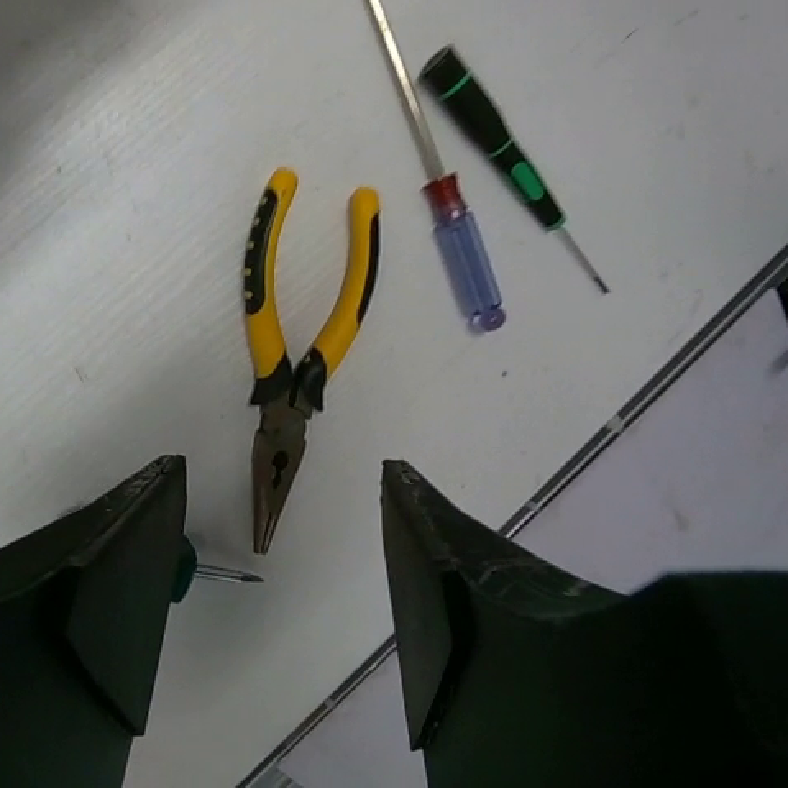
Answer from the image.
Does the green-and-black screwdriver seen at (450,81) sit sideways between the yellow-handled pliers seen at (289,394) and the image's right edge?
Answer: Yes
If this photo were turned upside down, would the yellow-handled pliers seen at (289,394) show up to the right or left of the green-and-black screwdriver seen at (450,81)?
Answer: Right
